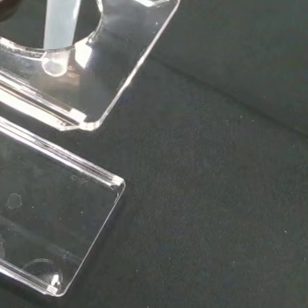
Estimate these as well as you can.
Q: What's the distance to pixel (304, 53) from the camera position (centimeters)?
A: 46.9 cm
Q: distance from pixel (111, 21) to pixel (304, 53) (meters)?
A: 0.327 m
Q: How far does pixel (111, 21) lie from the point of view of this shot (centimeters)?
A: 18.5 cm
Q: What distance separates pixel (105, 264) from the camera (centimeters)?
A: 32.9 cm
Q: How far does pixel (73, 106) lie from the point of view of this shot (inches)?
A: 6.4 in
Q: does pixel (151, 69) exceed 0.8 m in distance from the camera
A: no
